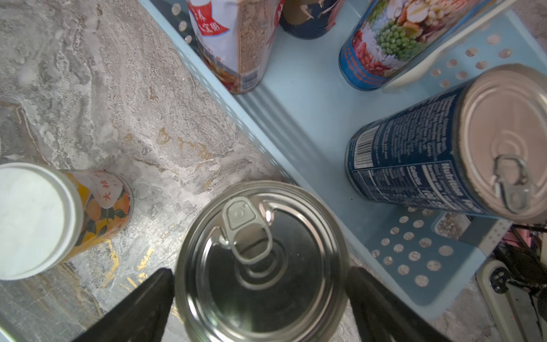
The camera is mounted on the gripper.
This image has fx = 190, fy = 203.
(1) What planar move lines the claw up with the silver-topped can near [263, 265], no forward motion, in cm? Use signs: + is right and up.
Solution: -0.1, 0.5
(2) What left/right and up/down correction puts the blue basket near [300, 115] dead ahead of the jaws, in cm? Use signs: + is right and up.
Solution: 4.0, 4.2
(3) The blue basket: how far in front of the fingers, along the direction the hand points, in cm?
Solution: 15.4
